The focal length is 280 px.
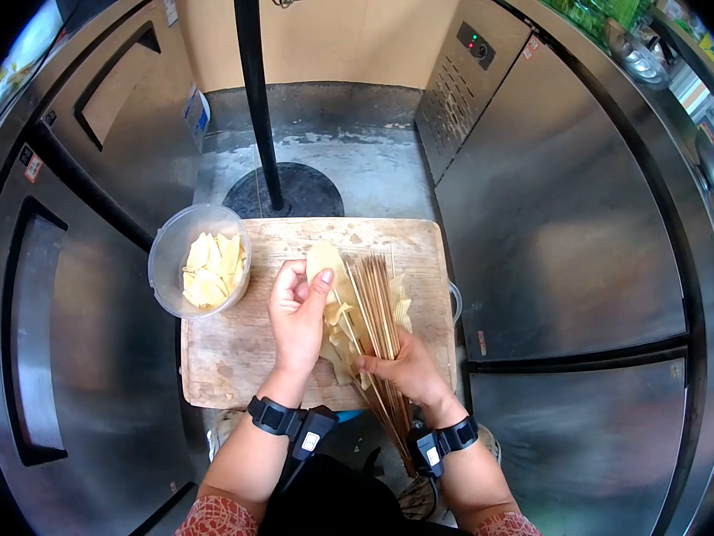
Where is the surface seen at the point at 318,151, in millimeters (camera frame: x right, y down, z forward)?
(-150, -455, 997)

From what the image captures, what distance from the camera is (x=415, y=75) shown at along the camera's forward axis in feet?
2.647

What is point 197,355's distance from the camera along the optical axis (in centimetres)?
39.2

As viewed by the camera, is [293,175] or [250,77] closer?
[250,77]

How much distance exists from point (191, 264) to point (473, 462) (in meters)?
0.507

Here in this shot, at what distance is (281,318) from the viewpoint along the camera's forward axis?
0.275 meters

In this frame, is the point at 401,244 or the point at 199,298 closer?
the point at 199,298

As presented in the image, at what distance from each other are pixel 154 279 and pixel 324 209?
0.608 meters

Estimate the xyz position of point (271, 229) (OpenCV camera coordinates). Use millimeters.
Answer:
(-154, -69, 474)

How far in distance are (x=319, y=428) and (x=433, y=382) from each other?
0.139 m

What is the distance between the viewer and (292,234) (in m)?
0.480

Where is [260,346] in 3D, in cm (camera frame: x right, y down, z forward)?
(-15.6, 12.6, 41.2)

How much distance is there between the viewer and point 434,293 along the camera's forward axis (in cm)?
48.2

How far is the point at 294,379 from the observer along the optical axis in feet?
0.868

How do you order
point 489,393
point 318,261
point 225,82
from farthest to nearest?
point 225,82 > point 489,393 > point 318,261

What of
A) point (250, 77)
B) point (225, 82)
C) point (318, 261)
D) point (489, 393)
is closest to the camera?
point (318, 261)

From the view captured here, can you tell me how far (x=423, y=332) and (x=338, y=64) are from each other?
0.823 meters

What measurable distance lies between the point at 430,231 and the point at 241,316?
380 millimetres

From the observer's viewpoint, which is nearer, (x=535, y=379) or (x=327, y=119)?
(x=535, y=379)

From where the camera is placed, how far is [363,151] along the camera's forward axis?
102.3 centimetres

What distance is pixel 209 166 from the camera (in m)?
0.856

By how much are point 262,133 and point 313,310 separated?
423 millimetres

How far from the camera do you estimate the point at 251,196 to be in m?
0.832
